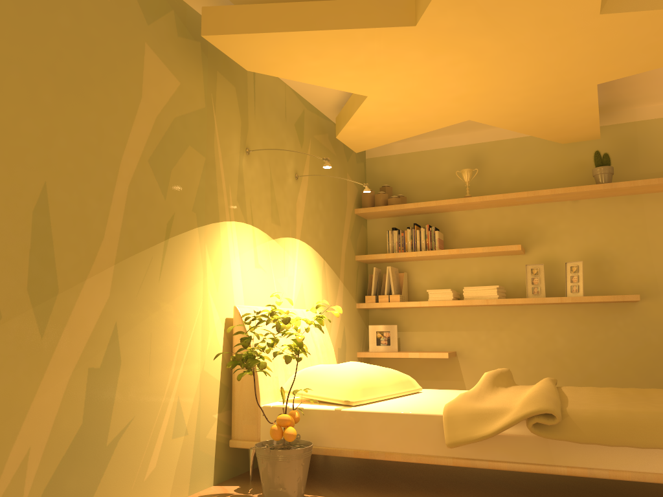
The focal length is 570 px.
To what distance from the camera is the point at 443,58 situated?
9.83 feet

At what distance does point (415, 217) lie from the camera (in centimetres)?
496

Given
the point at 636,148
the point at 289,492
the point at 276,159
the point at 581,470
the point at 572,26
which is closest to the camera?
the point at 581,470

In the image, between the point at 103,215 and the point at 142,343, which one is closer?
the point at 103,215

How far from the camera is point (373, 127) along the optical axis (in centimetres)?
401

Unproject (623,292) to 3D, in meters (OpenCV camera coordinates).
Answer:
(2.16, 0.33, 4.24)

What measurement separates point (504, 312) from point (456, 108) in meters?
1.76

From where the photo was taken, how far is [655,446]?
214 centimetres

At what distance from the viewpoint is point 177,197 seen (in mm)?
2729

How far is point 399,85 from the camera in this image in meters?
3.32

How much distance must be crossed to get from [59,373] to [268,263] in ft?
5.18

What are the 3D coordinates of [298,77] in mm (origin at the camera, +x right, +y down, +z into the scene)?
(-186, -954, 3200)

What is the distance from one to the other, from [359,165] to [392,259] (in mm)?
908

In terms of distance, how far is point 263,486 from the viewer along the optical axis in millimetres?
2486

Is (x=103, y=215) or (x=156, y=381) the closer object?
(x=103, y=215)

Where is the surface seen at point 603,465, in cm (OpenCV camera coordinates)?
(106, 85, 224)

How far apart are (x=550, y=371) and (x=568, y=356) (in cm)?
17

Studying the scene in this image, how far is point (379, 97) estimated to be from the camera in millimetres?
3486

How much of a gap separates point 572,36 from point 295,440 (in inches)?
92.3

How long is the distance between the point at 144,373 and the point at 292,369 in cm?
101

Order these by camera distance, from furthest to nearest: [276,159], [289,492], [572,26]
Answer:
[276,159]
[572,26]
[289,492]

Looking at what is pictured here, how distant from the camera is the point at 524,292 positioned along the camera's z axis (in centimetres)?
452
